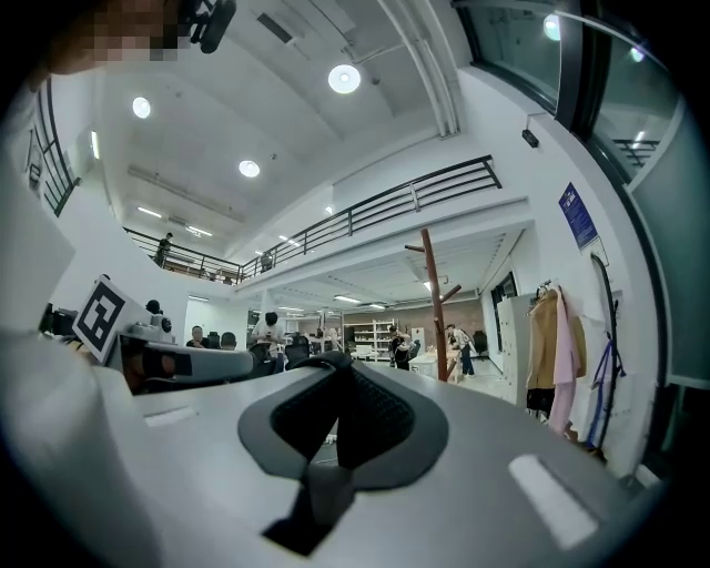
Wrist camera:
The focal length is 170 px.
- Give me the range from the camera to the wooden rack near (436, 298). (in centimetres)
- It's about 59.4 cm away.
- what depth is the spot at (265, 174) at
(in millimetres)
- 4464 mm.
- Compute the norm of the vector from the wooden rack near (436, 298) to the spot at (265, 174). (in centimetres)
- roughly 602.2 cm
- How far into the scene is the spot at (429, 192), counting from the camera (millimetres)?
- 2481 mm.
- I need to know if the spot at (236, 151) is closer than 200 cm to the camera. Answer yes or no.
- No.
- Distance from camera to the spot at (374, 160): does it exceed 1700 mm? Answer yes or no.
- Yes.
